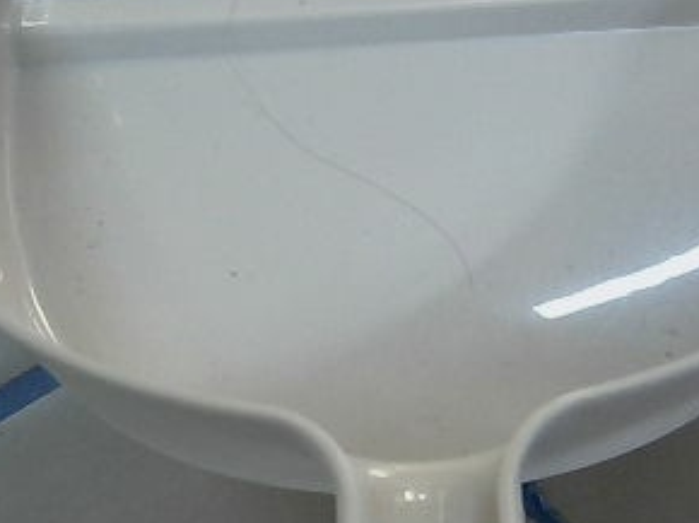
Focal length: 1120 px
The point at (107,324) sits 22.0 cm from the camera.
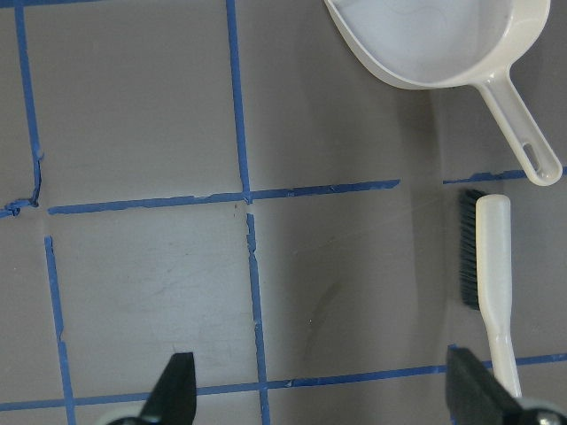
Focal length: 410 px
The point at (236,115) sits 48.2 cm from the camera.
